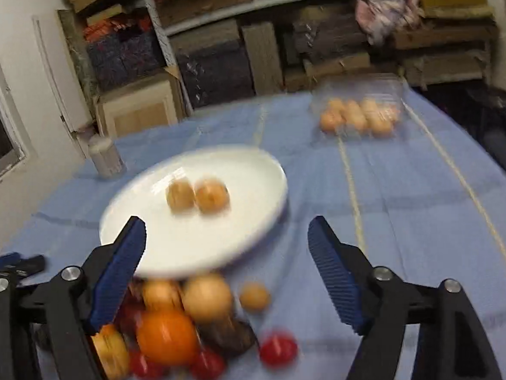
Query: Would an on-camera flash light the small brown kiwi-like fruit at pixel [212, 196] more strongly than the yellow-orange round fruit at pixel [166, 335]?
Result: No
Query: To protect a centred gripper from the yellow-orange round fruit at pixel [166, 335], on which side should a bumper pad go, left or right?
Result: Left
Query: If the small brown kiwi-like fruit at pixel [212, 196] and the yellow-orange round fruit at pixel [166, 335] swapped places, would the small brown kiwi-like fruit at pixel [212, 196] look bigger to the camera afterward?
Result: Yes
